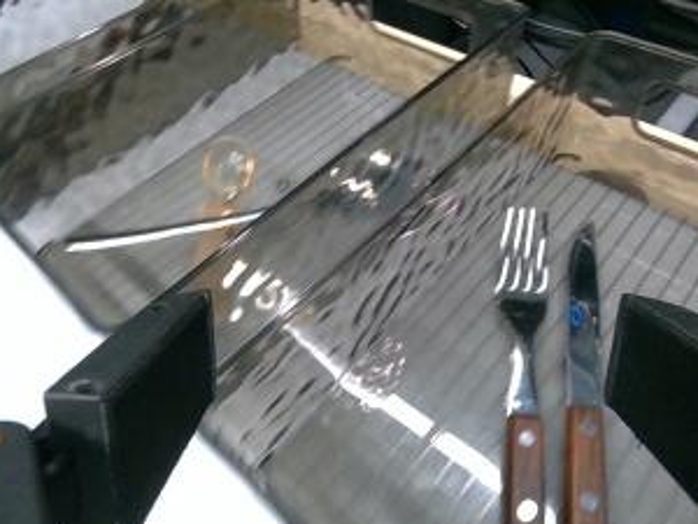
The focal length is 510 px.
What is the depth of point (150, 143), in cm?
30.7
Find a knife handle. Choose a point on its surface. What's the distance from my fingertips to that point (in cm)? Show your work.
Where the fingertips would meet: pixel (400, 309), depth ≈ 11.2 cm
Knife handle: pixel (585, 497), depth ≈ 18.4 cm
Forward = object depth − fingertip depth = 18.4 − 11.2 = 7.2 cm
Right of the fingertips ≈ 7.3 cm
Down from the fingertips ≈ 7.3 cm
Straight-line distance = √(forward² + right² + down²) = √(7.2² + 7.3² + 7.3²) = 12.6 cm
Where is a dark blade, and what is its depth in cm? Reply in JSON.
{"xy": [585, 394], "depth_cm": 21.1}
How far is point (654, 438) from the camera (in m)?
0.085
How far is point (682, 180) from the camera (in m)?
0.266
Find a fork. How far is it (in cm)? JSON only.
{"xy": [522, 280], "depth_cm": 25.2}
